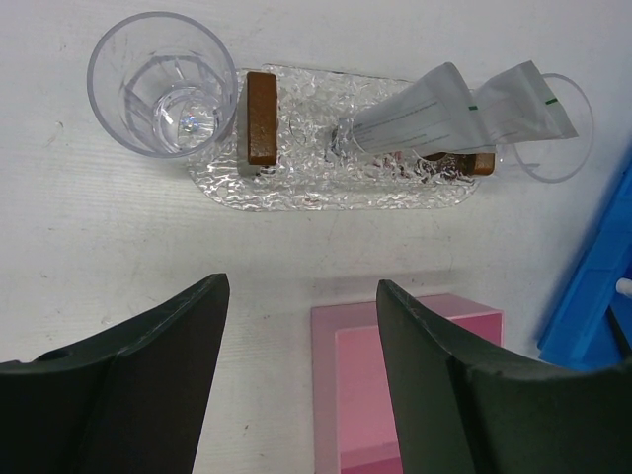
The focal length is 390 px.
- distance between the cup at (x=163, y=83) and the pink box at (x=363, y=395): 0.32 meters
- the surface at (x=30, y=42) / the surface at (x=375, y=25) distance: 0.28 meters
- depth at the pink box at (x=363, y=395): 0.37 meters
